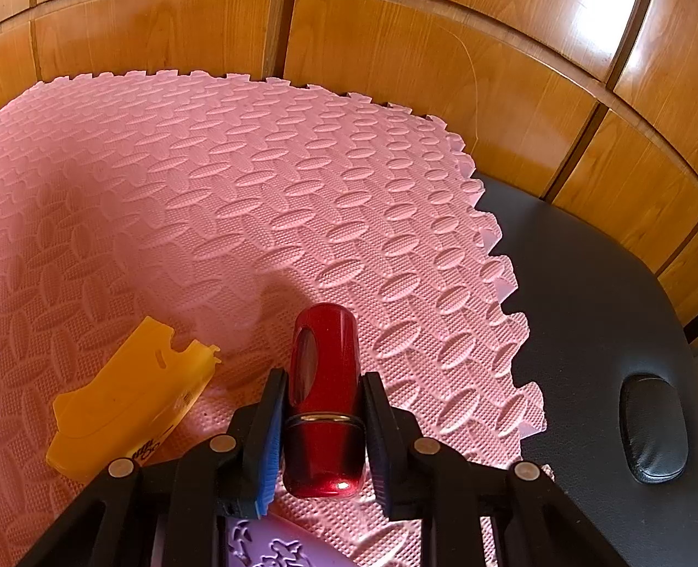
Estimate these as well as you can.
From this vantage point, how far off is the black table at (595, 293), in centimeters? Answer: ~24.3 cm
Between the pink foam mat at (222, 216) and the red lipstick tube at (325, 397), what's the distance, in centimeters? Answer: ~11.9 cm
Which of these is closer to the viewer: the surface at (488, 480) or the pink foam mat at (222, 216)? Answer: The surface at (488, 480)
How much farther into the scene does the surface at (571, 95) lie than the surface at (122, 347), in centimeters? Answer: ~19.6 cm
